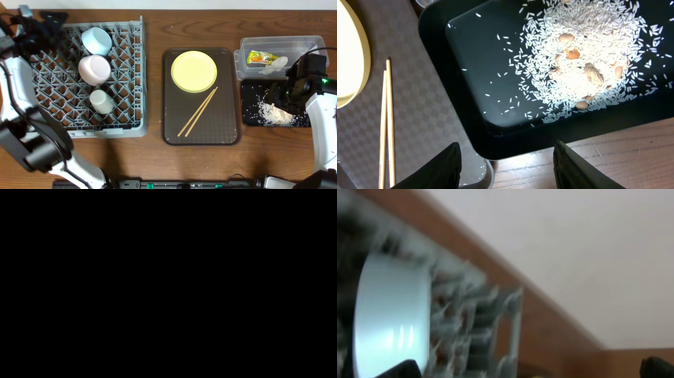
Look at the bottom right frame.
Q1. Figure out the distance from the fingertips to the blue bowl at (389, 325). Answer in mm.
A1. 141

